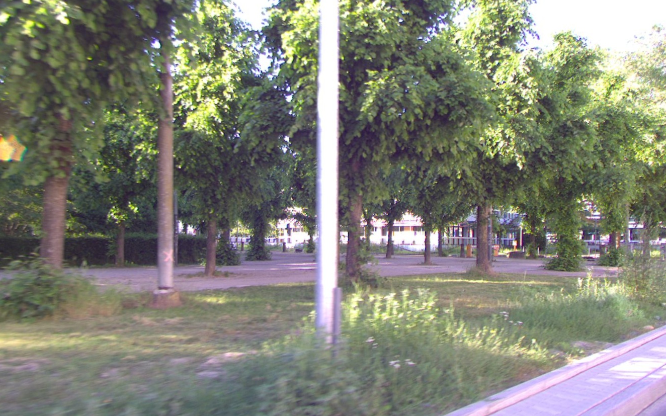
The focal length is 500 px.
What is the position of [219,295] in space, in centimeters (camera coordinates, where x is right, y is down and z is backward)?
(-254, 186, -1088)

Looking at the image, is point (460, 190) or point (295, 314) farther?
point (460, 190)

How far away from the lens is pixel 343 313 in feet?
27.6

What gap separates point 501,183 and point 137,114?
476 inches

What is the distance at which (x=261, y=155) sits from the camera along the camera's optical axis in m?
17.6

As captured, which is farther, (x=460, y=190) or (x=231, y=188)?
(x=231, y=188)

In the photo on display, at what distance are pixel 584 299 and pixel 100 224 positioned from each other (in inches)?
1006

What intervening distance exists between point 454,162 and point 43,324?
35.5 ft

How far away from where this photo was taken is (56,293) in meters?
7.53

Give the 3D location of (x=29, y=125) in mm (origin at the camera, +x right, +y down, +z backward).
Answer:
(-4715, -1246, -7577)

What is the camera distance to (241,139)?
12159mm

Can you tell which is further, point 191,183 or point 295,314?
point 191,183

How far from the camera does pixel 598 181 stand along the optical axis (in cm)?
2133

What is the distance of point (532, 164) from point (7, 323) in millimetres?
14848

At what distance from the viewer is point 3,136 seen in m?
8.84

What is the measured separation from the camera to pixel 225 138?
1614 cm

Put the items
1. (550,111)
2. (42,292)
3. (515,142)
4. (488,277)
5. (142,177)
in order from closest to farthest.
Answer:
(42,292)
(515,142)
(488,277)
(550,111)
(142,177)

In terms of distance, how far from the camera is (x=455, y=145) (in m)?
11.1

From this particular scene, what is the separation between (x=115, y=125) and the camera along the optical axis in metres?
20.6

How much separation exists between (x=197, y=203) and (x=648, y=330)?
13465 millimetres

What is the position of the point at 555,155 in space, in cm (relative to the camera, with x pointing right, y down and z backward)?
(698, -157, -1629)

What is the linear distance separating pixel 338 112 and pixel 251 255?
98.4ft

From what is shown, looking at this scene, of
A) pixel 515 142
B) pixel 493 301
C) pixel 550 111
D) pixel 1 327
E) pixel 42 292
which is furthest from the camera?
pixel 550 111
